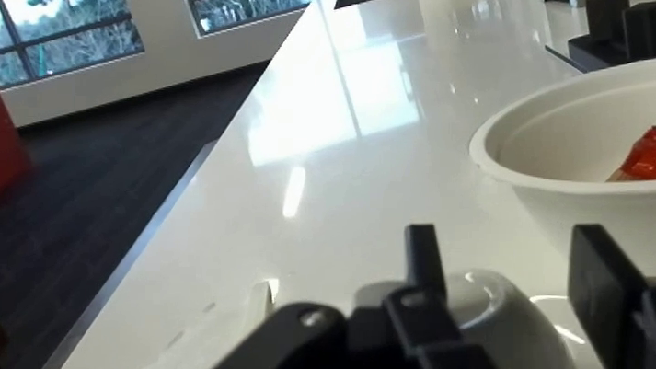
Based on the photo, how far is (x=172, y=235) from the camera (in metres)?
0.440

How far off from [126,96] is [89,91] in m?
0.256

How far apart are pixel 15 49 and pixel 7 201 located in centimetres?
175.1

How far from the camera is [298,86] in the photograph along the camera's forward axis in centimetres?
77.9

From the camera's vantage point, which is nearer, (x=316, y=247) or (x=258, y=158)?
(x=316, y=247)

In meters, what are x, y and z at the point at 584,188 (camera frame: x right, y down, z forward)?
(0.087, 0.001, 0.221)

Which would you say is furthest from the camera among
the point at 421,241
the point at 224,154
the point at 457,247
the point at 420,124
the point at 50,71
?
the point at 50,71

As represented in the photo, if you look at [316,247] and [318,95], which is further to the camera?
[318,95]

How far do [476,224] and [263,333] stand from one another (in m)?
0.224

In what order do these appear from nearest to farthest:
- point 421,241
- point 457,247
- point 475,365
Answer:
point 475,365
point 421,241
point 457,247

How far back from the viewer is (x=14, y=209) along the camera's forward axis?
11.422 ft

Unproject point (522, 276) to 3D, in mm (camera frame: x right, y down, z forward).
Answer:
(79, 38, 270)

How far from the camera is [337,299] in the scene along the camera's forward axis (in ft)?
0.976

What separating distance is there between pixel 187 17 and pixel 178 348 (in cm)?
477.7

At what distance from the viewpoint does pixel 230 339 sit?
0.288m

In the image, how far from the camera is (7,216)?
3375mm

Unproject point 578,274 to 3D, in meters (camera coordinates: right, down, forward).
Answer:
(0.061, 0.022, 0.160)

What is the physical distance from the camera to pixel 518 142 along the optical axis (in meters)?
0.303

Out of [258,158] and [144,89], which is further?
[144,89]

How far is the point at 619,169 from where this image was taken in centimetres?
28.3

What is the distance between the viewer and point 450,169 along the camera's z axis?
40.1 centimetres

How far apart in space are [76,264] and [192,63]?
2.689 m

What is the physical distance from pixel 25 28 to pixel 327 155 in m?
4.968
